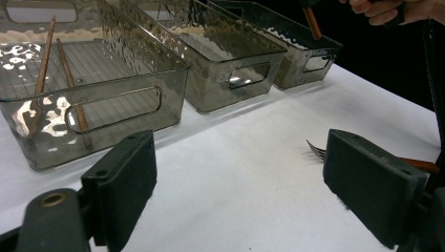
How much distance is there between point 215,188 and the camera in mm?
220

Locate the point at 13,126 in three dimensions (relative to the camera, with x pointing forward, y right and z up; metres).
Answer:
(0.160, -0.148, -0.001)

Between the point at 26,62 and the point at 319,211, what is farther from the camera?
the point at 26,62

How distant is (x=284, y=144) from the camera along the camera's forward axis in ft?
0.967

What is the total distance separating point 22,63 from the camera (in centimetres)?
30.0

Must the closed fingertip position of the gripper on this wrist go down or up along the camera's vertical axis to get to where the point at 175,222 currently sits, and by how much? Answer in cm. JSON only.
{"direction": "down", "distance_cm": 7.3}

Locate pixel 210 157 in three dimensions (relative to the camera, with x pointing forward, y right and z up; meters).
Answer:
(0.249, -0.012, -0.034)

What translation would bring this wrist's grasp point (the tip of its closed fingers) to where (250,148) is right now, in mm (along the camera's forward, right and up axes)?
(162, 24, -21)

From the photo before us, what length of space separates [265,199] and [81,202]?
0.185 m

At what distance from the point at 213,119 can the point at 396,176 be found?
0.793 feet

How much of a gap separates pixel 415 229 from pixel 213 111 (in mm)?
262

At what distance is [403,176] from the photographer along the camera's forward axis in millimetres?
65

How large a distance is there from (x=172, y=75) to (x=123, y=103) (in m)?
0.092

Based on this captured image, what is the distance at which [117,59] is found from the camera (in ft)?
1.185

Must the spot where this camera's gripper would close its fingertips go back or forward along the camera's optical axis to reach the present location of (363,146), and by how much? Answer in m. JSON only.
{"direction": "back", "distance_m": 0.030}

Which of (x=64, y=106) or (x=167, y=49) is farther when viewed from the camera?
(x=167, y=49)

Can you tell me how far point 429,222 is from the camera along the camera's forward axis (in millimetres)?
60

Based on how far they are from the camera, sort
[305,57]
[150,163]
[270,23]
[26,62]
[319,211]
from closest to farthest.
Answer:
[150,163] < [319,211] < [26,62] < [305,57] < [270,23]

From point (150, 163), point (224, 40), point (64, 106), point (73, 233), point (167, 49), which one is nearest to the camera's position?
point (73, 233)

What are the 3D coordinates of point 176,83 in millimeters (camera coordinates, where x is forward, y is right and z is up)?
(233, -46, 43)

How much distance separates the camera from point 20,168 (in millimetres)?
191

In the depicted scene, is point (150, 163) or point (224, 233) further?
point (224, 233)

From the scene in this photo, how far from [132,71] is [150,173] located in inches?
11.46

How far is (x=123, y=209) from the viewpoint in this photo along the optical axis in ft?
0.226

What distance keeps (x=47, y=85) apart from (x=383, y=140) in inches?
19.02

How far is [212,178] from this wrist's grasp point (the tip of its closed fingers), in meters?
0.126

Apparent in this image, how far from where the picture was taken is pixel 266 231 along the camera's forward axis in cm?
19.8
